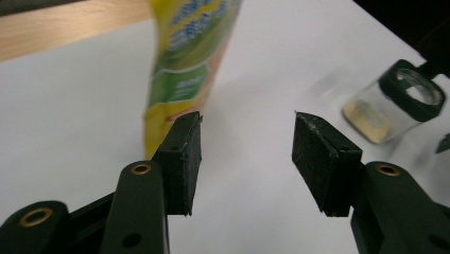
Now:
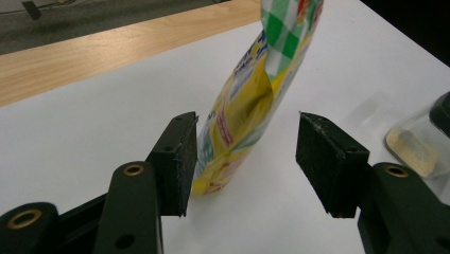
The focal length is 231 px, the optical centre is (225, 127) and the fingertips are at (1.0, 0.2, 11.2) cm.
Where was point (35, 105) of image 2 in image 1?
out of view
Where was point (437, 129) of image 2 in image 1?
[390, 101]
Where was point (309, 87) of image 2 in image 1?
[274, 62]
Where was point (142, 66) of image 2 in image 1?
[102, 40]
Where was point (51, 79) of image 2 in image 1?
[4, 53]
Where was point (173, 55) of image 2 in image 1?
[135, 30]
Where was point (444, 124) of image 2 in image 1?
[396, 96]
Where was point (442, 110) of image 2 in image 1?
[393, 84]
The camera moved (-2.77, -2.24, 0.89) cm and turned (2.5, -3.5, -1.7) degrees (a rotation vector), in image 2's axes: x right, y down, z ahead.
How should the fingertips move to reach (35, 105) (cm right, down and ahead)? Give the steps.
Same point in image 1: out of view, so can't triangulate
Depth ≈ 22.4 cm
Right of the camera ≈ -18.6 cm
Down from the camera ≈ -2.1 cm
From the fingertips = (right, down, depth) − fingertips = (-18.6, -2.1, 22.4) − (1.0, 0.2, 11.2) = (-19.6, -2.3, 11.2) cm
If I closed now, would that point be between the fingertips? no
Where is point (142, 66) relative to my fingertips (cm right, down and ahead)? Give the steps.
Same point in image 1: (102, 40)
Lens distortion: small, but the parallax is too slight for a reliable depth
Depth ≈ 28.1 cm
Right of the camera = (x − centre x) × depth ÷ focal length = (142 − 225) × 28.1 ÷ 231 = -10.1 cm
Down from the camera = (y − centre y) × depth ÷ focal length = (66 − 127) × 28.1 ÷ 231 = -7.4 cm
From the fingertips = (right, down, depth) − fingertips = (-10.1, -7.4, 28.1) − (1.0, 0.2, 11.2) = (-11.1, -7.6, 16.9) cm
If I closed now, would that point be between the fingertips? no
